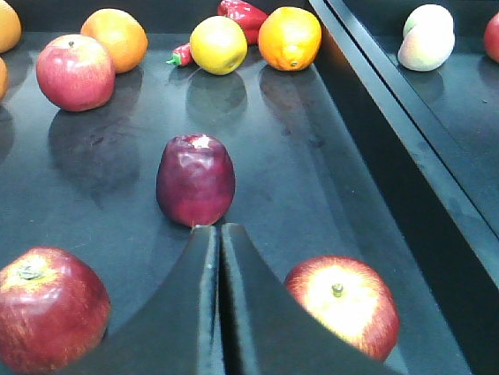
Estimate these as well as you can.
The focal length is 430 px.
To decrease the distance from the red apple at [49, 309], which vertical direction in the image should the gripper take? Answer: Down.
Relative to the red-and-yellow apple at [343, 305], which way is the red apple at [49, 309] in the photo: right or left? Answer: Left.
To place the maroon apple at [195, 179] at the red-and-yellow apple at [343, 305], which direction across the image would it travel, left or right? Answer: Right.
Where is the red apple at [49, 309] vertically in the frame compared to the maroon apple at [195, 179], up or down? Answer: Down.
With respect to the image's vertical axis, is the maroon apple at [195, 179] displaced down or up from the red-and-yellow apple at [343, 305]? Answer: Up.
